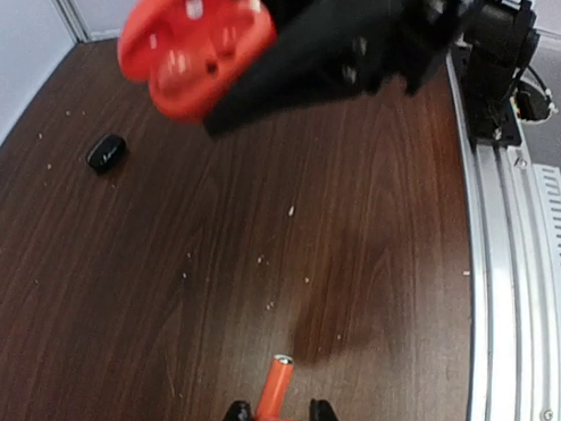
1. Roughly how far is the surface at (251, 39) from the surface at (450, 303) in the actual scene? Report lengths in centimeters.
I get 29.4 centimeters.
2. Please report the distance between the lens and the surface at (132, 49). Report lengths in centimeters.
10.6 centimeters.
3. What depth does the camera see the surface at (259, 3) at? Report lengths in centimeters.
I'd say 11.5 centimeters.
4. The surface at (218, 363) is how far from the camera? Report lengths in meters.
The surface at (218, 363) sits about 0.312 meters away.
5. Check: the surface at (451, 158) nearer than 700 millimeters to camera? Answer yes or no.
Yes.
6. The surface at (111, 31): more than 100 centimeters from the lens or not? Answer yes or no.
No.
